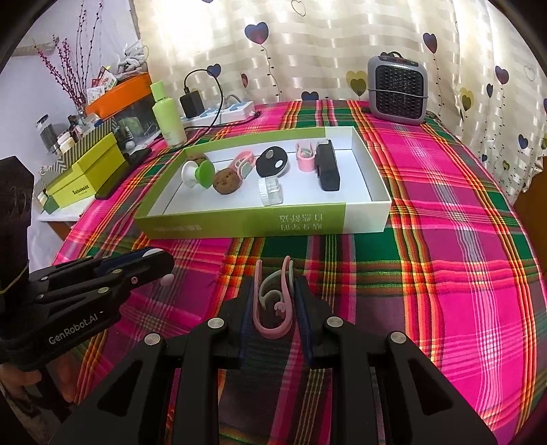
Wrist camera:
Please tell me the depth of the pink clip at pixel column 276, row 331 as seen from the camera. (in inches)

3.9 inches.

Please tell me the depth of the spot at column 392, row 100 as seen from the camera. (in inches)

11.2 inches.

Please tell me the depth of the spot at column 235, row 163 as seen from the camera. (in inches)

10.0 inches.

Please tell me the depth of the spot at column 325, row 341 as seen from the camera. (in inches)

2.8 inches.

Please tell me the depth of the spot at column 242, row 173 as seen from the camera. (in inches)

9.5 inches.

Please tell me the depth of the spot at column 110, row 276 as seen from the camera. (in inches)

3.8 inches.

